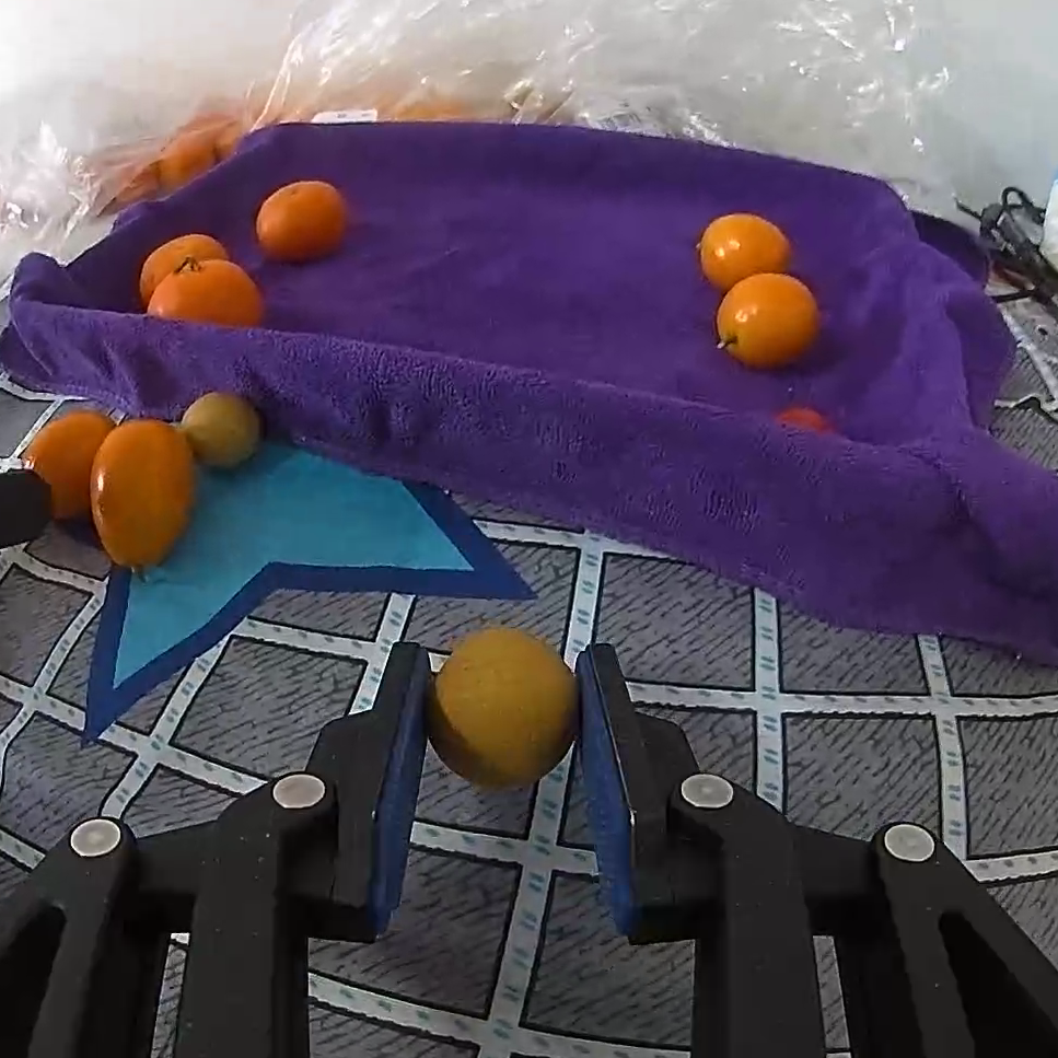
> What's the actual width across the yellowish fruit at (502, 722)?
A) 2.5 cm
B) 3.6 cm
A
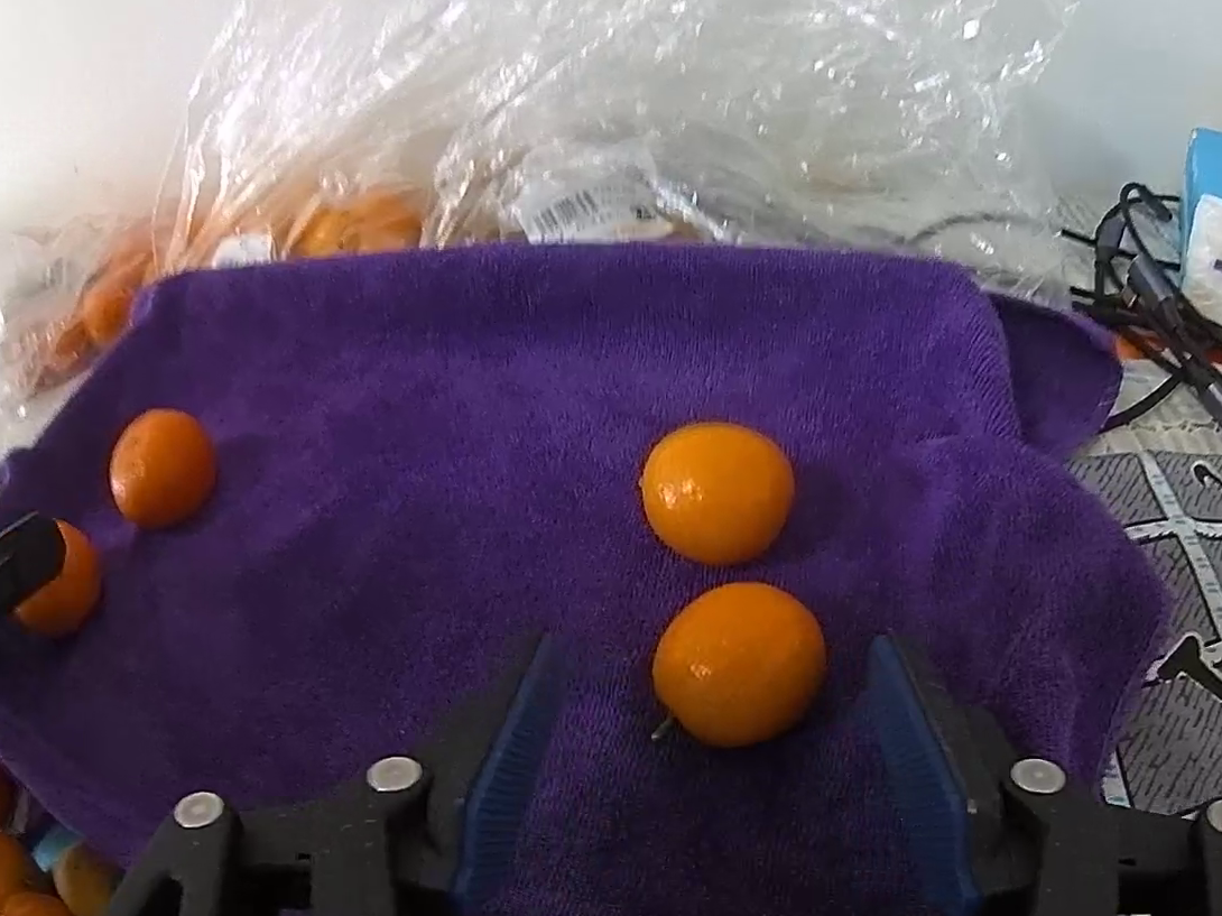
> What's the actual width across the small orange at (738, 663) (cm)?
3.0 cm
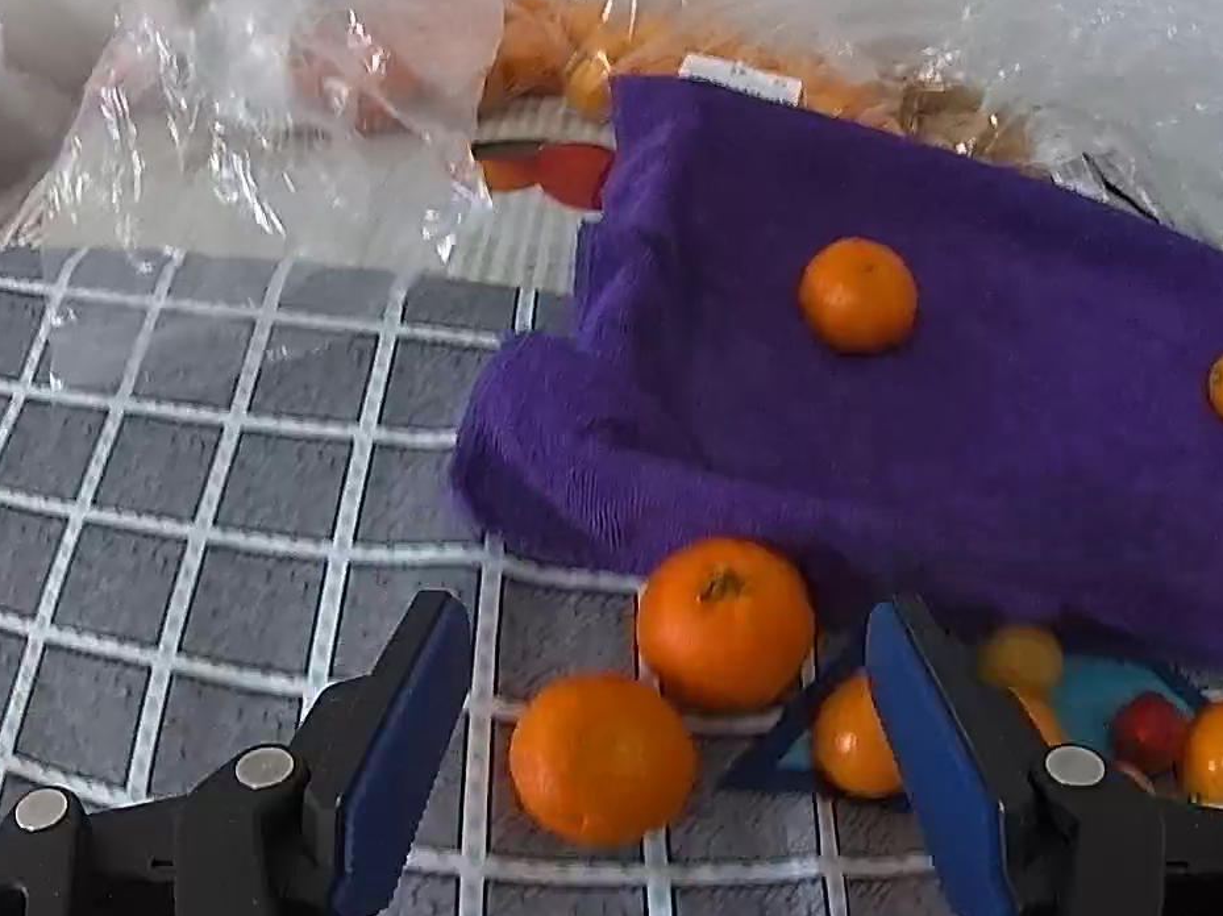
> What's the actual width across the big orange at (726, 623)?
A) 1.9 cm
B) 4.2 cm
B
